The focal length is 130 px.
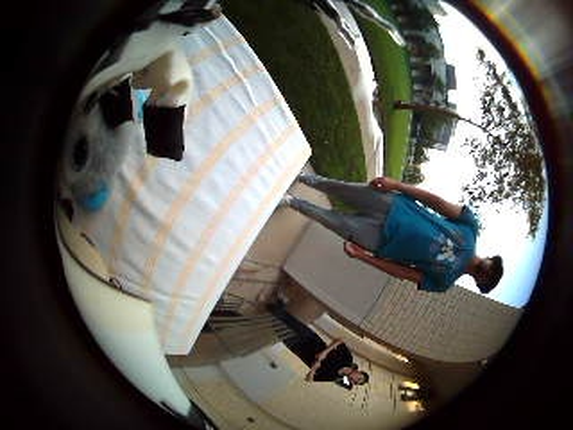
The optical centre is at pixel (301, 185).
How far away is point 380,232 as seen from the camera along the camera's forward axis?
0.668 metres

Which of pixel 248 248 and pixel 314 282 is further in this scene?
pixel 314 282

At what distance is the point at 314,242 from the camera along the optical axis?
1.652 meters

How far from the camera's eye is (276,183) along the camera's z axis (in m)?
0.266

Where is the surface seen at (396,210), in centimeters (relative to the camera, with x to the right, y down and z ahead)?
(53.2, 6.4, 62.7)

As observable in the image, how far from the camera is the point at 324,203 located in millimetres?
1937

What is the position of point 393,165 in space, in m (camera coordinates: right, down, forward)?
(3.464, -1.205, 4.213)

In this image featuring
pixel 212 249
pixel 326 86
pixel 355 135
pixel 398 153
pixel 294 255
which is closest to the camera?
pixel 212 249

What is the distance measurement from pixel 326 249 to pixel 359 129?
1.990 metres

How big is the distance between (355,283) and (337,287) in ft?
0.655

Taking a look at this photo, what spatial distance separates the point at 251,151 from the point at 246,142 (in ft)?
0.057

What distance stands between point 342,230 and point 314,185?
1.494 feet

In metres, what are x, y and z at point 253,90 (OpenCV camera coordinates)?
(-0.070, -0.169, 0.168)

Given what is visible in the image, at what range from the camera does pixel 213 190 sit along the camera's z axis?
7.04 inches

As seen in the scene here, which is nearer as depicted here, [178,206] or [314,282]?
[178,206]

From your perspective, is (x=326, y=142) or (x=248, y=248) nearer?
(x=248, y=248)

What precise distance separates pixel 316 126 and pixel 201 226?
141.3 centimetres

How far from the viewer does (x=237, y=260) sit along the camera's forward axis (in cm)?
24.3

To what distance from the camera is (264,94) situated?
0.183 metres

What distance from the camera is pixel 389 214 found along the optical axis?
64.6 centimetres

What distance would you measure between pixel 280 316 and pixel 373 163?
3.816 m

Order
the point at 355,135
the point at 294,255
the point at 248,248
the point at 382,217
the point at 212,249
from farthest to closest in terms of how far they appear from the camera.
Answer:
the point at 355,135 → the point at 294,255 → the point at 382,217 → the point at 248,248 → the point at 212,249

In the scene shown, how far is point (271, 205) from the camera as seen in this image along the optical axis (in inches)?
10.72
